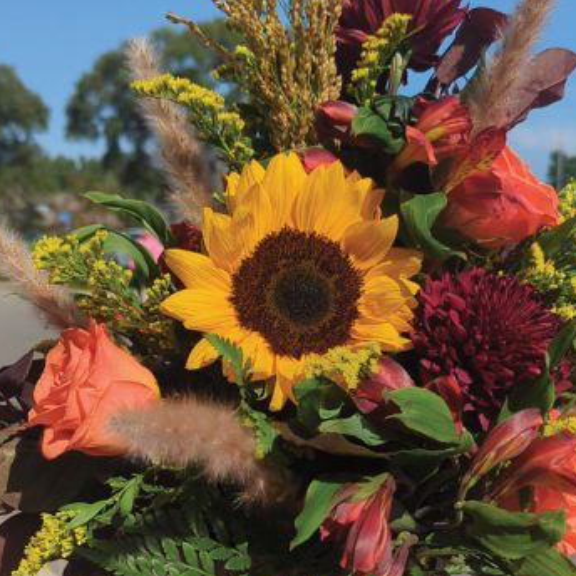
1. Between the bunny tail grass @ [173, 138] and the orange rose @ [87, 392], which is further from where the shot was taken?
That would be the bunny tail grass.
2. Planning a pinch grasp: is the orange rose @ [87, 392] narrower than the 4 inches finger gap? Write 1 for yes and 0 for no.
1
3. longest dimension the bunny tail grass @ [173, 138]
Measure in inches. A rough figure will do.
4 inches end to end.
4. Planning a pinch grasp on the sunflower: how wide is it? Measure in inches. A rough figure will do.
I'd estimate 5 inches.
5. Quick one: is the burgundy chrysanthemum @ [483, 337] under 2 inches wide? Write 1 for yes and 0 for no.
0
